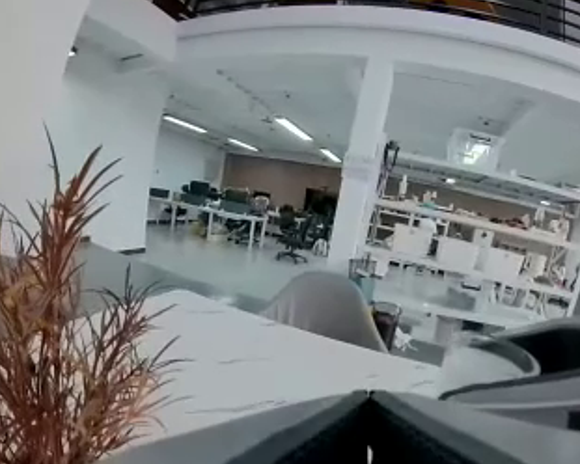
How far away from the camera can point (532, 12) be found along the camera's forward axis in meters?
1.66

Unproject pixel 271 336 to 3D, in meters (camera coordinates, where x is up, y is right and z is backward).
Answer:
(-0.205, -0.042, -0.545)

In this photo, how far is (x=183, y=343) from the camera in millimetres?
469

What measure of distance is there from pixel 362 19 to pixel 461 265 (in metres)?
2.28

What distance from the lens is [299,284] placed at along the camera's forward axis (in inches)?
38.49

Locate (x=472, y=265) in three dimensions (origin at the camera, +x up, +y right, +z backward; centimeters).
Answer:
(-26.5, 146.7, -194.7)

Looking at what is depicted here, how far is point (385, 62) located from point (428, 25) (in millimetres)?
485

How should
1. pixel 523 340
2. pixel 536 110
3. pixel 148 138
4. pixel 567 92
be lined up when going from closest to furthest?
pixel 523 340 < pixel 567 92 < pixel 536 110 < pixel 148 138

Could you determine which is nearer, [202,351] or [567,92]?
[202,351]

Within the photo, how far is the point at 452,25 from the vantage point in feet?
5.75

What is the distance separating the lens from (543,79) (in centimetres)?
152.5

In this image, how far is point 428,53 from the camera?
1.91m

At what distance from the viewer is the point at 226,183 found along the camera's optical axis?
523.2 cm

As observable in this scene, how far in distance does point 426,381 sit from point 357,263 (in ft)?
5.48

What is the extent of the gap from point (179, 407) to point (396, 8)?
282.8 cm

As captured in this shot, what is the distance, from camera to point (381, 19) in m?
2.00

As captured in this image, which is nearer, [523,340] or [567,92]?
[523,340]

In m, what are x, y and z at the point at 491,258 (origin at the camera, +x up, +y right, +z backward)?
(-0.201, 1.624, -1.897)

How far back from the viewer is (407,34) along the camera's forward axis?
1955 millimetres

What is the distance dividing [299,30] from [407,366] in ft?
9.39

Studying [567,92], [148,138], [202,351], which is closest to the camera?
[202,351]

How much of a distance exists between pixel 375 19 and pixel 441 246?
6.676 feet

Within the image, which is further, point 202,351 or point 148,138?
point 148,138
